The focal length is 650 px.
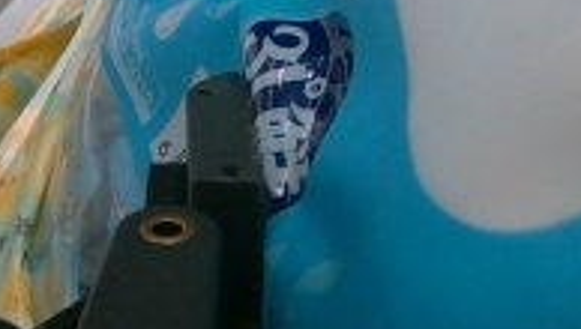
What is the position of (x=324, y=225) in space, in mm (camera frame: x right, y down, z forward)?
(4, 7, 80)

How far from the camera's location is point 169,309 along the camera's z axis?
6.2cm

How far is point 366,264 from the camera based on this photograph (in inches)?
2.92

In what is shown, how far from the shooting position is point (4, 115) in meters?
0.234

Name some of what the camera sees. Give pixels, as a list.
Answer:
- blue film [516,210]

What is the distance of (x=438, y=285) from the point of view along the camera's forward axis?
0.067m

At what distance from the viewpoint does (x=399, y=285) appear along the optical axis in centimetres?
7.0

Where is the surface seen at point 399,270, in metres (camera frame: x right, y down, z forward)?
(0.011, 0.011, 0.071)

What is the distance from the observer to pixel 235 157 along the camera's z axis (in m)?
0.084

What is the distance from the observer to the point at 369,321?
0.073m

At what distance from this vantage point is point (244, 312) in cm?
8.4
